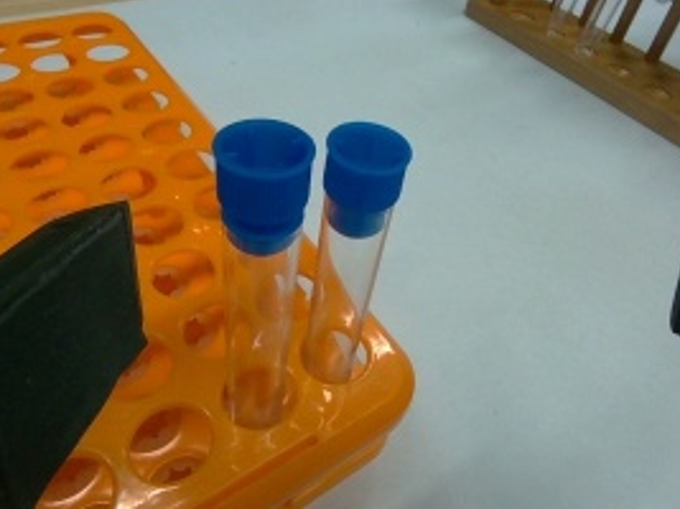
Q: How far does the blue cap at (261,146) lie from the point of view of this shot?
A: ~92 millimetres.
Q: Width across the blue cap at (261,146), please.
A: ~14 millimetres.
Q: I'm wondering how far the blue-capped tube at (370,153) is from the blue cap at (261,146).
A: ~24 millimetres.
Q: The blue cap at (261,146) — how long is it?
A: ~23 millimetres.
